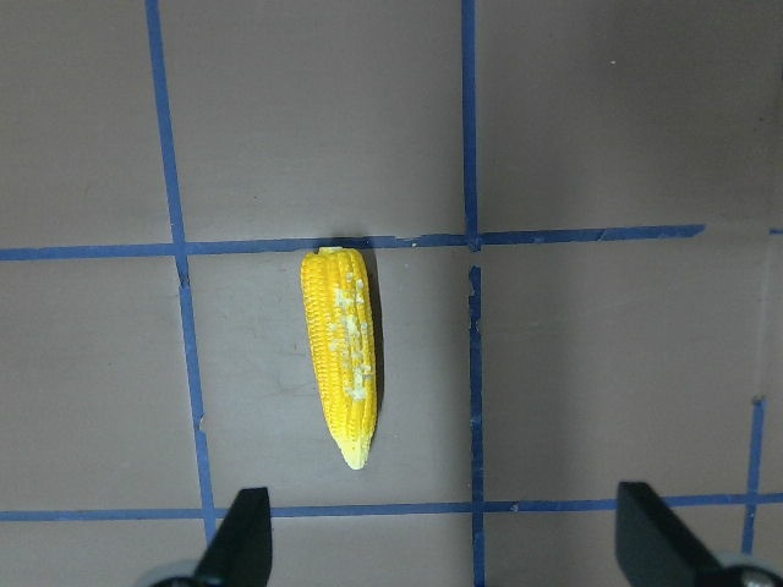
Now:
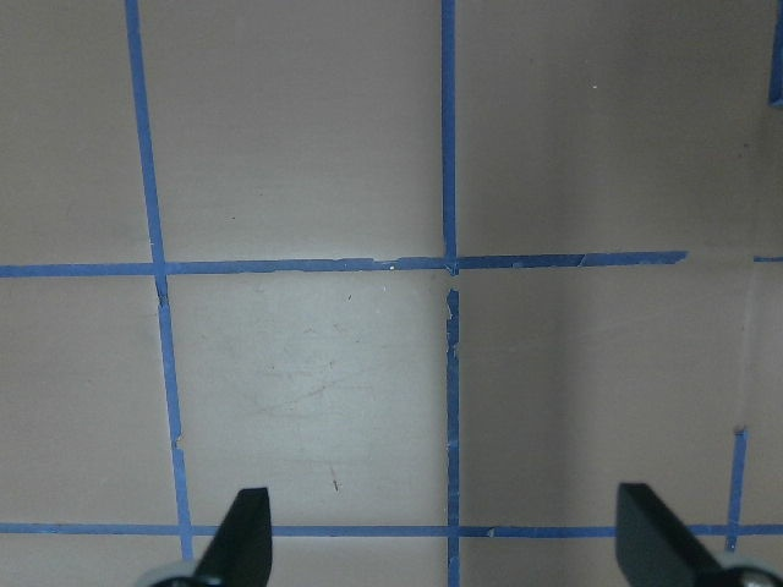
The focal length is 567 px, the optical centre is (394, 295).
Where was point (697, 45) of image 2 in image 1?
[715, 19]
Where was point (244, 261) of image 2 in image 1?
[266, 240]
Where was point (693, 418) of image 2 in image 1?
[711, 389]
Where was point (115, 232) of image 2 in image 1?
[135, 214]
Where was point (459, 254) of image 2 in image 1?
[480, 231]
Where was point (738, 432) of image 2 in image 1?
[756, 402]
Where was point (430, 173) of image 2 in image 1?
[451, 149]
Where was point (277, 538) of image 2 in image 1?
[301, 520]
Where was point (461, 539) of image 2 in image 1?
[486, 515]
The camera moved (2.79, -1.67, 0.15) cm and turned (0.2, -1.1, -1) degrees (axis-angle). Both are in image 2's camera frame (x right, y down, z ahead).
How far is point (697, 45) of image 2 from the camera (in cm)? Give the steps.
In image 1: (715, 19)
Lens distortion: small
Without the rotation = (715, 19) rotated by (-0.2, 1.1, 1) degrees = (734, 24)
Disparity in x = 734 - 697 = 37 px
Pixels from centre = 734 - 394 = 340 px
Depth = (focal length * move right - pixels from centre * move ahead) / disparity = (567 * 2.79 - 340 * 0.15) / 37 = (1581.93 - 51) / 37 = 1530.93 / 37 = 41.4 cm
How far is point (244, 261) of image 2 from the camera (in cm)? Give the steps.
In image 1: (266, 240)
Lens distortion: small
Without the rotation = (266, 240) rotated by (-0.2, 1.1, 1) degrees = (278, 240)
Disparity in x = 278 - 244 = 34 px
Pixels from centre = 278 - 394 = -116 px
Depth = (focal length * move right - pixels from centre * move ahead) / disparity = (567 * 2.79 - (-116) * 0.15) / 34 = (1581.93 - (-17.4)) / 34 = 1599.33 / 34 = 47.0 cm
